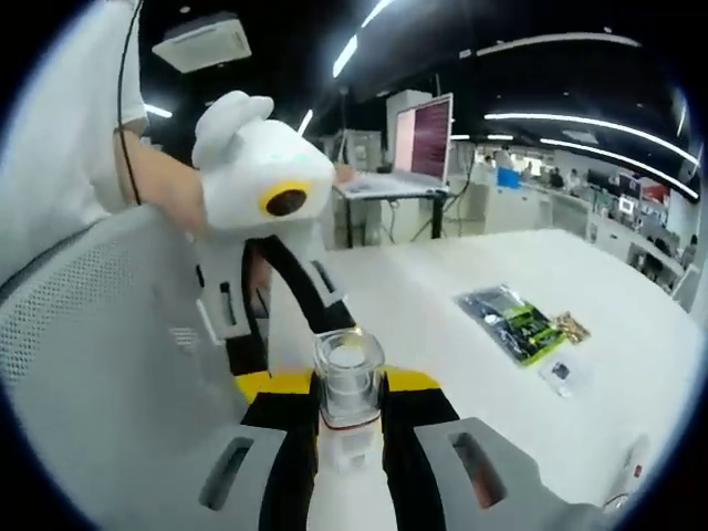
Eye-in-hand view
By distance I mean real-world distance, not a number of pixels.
how far away is pixel column 221, row 291 from pixel column 302, row 188
Answer: roughly 77 mm
Tell which is farther away: pixel column 239, row 188 or pixel column 496, row 129.
Answer: pixel column 496, row 129
depth of pixel column 221, row 291
Answer: roughly 126 mm
